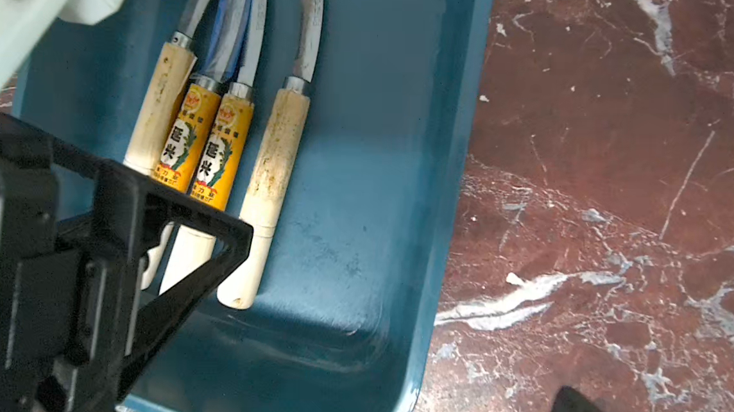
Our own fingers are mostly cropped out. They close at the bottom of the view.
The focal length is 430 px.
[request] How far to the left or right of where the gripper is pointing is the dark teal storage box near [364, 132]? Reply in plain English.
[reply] 0.020 m right to line up with the dark teal storage box near [364, 132].
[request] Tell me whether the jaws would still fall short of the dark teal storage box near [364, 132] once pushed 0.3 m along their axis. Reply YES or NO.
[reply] NO
